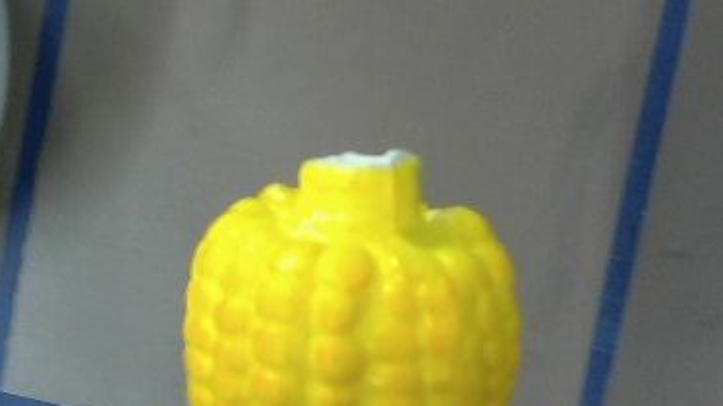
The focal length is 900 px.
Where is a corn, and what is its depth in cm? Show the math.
Location: (354, 325)
Opposite edges: (188, 384), (511, 384)
Span in the image = 511 - 188 = 323 px
Physical span ≈ 4.6 cm
Depth = focal length · physical span / span in the image = 900 · 4.6 / 323 = 12.8 cm
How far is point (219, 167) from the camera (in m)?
0.366
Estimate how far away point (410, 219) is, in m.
0.126
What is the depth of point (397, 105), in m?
0.357
